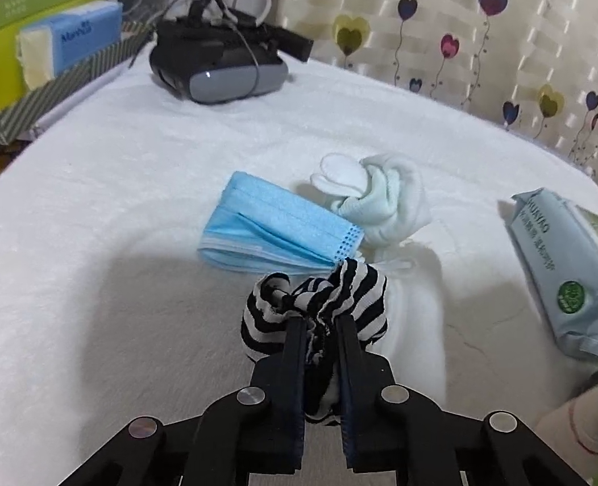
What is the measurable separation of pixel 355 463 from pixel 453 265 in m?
0.20

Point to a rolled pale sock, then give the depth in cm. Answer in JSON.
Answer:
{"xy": [377, 196], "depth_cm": 18.4}

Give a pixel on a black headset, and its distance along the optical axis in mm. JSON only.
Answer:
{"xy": [217, 68], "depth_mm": 290}

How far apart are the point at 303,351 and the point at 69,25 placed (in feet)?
1.29

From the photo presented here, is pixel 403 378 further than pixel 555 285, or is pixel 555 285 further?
pixel 555 285

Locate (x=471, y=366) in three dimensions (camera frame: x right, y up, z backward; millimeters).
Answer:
(99, -72, -176)

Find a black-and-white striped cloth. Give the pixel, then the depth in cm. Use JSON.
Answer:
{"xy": [318, 298], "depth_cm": 11.8}

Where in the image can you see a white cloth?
(411,304)

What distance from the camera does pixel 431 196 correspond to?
0.925ft

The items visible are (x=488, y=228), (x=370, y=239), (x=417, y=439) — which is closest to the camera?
(x=417, y=439)

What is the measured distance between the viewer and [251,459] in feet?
0.22

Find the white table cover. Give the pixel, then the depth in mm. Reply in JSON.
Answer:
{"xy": [62, 304], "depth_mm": 152}

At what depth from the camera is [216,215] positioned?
0.629ft

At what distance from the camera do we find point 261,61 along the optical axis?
1.052ft

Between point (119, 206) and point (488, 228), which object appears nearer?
point (119, 206)

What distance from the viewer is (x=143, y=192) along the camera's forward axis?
0.22m

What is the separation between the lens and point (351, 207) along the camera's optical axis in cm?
18.1

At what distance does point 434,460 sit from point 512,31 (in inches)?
28.12

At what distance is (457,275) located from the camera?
0.23 m

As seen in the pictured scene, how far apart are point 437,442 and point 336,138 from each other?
28.9 centimetres

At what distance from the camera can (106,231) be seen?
0.19m

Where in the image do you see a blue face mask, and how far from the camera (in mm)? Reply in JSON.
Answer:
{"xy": [275, 232], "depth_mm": 180}

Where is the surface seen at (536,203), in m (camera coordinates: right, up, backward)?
(0.200, 0.032, -0.246)
